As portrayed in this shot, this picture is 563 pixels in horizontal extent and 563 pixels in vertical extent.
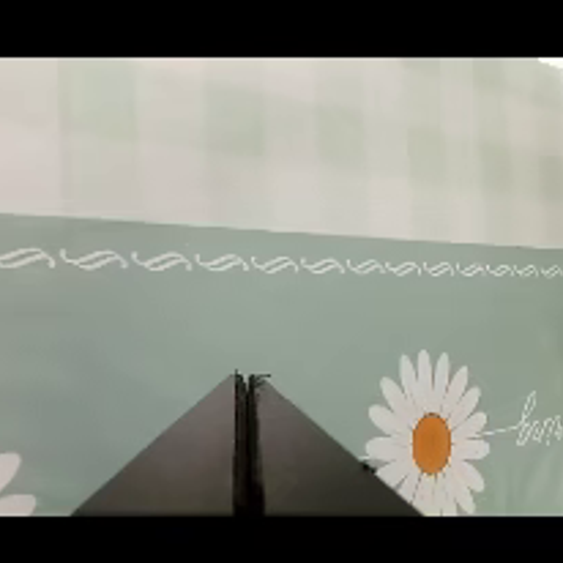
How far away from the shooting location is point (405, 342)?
1.383ft

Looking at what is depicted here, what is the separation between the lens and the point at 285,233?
373 millimetres

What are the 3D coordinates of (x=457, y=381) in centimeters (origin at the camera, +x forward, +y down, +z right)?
(44.8, 6.8, 11.9)

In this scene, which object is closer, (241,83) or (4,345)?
(4,345)

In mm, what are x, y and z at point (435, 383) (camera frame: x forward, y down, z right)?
(434, 67, 101)

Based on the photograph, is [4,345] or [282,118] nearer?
[4,345]

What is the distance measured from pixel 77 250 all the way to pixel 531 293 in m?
0.36

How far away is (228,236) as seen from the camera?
350 millimetres

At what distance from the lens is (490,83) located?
511 mm

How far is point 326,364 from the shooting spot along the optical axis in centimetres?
38.0

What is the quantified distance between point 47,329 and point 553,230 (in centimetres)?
41.8

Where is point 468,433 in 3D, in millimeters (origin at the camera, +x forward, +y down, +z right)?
(449, 103, 127)

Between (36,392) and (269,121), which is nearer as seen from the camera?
(36,392)

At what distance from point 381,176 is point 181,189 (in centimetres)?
14.8

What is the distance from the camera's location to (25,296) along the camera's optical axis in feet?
0.92

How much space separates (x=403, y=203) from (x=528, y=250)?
0.14m

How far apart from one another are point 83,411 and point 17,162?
0.11 m

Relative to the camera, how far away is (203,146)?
34.7cm

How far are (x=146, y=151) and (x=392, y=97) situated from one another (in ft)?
0.62

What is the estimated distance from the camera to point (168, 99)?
0.34 m

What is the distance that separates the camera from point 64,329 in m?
0.29
